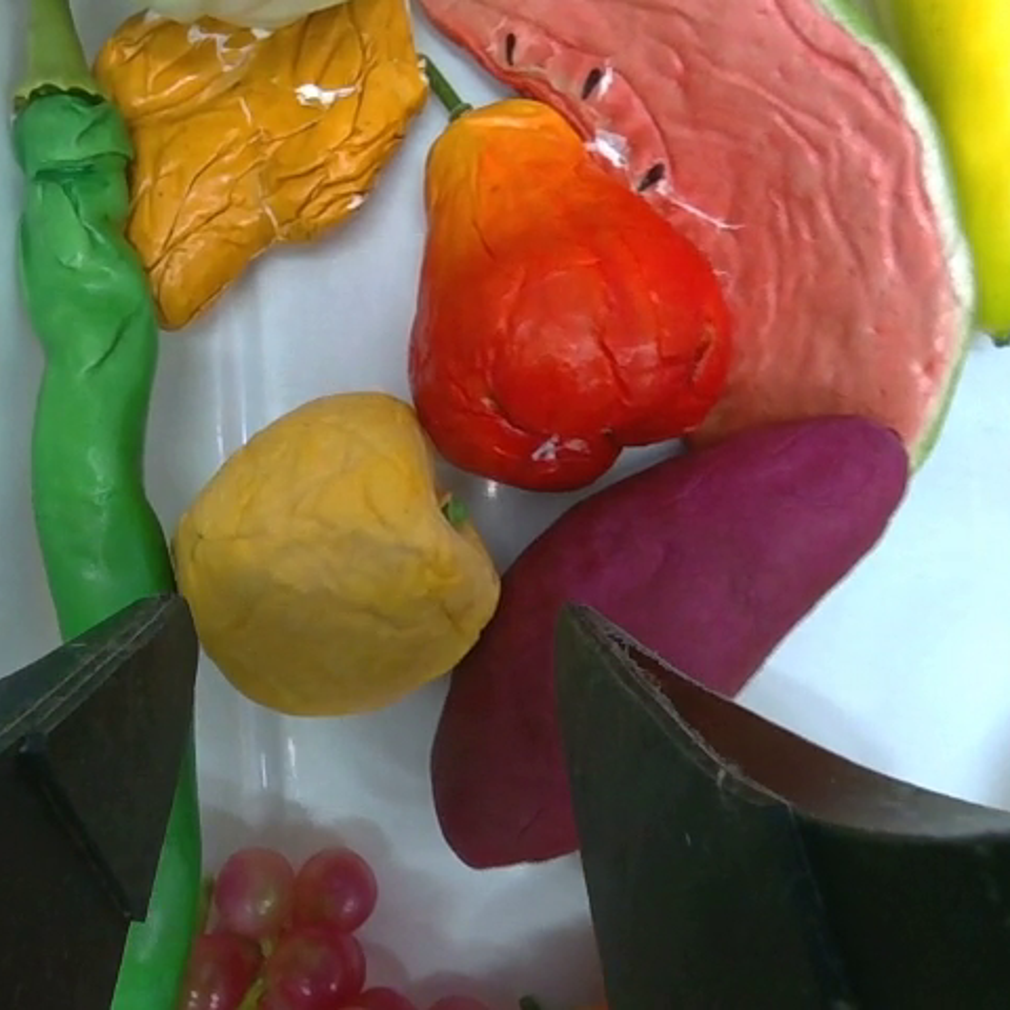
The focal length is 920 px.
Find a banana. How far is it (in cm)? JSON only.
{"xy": [996, 53], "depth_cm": 16.5}
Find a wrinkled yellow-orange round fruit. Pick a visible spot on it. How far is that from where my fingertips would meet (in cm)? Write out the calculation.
Where the fingertips would meet: pixel (368, 617), depth ≈ 14.9 cm
Wrinkled yellow-orange round fruit: pixel (331, 558), depth ≈ 15.3 cm
Forward = object depth − fingertip depth = 15.3 − 14.9 = 0.4 cm
Right of the fingertips ≈ -0.6 cm
Down from the fingertips ≈ -0.9 cm
Distance = √(forward² + right² + down²) = √(0.4² + (-0.6)² + (-0.9)²) = 1.2 cm
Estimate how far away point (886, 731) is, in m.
0.205
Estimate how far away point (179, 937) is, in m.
0.167
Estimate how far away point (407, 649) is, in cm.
15.8
